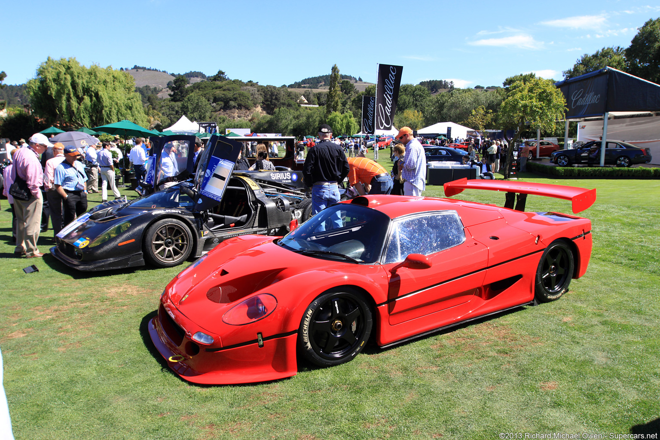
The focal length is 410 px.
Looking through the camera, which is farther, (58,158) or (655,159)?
(655,159)

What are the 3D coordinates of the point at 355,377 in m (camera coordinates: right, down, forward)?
(0.18, 1.15, 3.03)

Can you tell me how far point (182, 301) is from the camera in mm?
3396

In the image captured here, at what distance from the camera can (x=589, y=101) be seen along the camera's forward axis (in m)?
21.1

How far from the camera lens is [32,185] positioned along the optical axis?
6.17m

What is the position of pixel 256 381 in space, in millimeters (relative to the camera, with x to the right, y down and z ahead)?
(-515, 1131, 2883)

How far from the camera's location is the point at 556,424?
8.07 ft

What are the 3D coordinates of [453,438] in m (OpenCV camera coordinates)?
(0.71, 1.24, 2.35)

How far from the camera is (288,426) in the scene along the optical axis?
8.11 feet

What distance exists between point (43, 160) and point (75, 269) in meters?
7.37

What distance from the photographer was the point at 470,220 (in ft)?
13.4

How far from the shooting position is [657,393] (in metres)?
2.71

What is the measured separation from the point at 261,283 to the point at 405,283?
1172 mm

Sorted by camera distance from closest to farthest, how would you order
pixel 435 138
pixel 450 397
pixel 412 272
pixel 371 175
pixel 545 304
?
pixel 450 397, pixel 412 272, pixel 545 304, pixel 371 175, pixel 435 138

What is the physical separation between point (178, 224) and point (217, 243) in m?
0.73

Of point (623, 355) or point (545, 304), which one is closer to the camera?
point (623, 355)

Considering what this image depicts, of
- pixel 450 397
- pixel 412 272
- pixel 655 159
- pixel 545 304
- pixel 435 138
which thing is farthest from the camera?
pixel 435 138

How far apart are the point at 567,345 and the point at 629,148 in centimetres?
2252

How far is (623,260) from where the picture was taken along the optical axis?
5.72 meters

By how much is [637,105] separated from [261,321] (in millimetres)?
23006

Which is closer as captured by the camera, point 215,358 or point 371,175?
point 215,358

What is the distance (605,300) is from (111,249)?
5.95 meters

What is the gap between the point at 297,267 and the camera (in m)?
3.31
